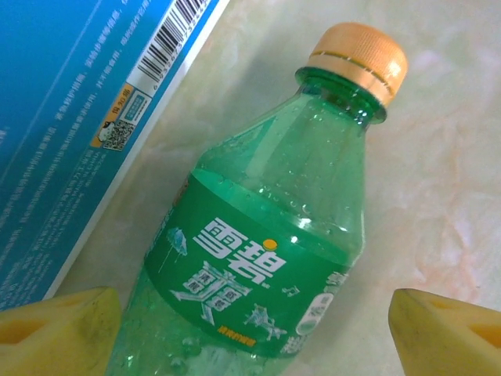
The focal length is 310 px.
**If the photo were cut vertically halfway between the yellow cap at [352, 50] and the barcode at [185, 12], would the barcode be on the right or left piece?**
Left.

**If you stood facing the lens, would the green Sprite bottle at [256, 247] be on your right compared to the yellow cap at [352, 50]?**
Yes.

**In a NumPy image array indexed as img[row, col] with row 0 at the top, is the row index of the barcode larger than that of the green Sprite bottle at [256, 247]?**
No.

